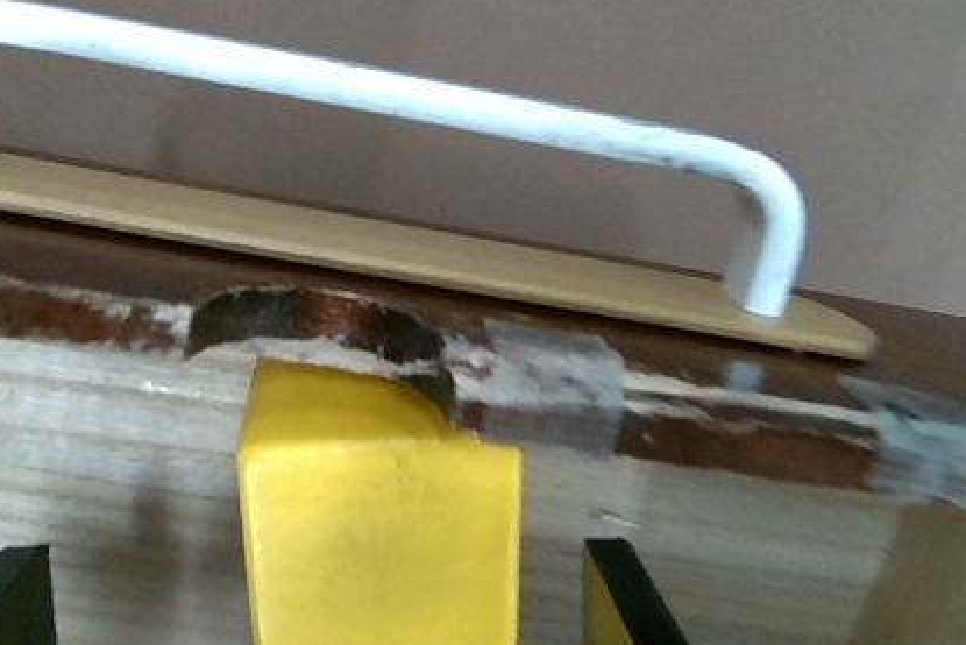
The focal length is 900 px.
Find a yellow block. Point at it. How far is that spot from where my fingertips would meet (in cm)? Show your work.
Where the fingertips would meet: at (321, 557), depth ≈ 16.4 cm
Yellow block: at (378, 511), depth ≈ 14.8 cm
Forward = object depth − fingertip depth = 14.8 − 16.4 = -1.6 cm
Right of the fingertips ≈ 1.0 cm
Down from the fingertips ≈ -1.3 cm
Distance = √(forward² + right² + down²) = √((-1.6)² + 1.0² + (-1.3)²) = 2.3 cm
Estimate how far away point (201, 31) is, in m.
0.288
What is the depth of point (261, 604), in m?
0.153
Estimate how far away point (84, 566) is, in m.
0.209
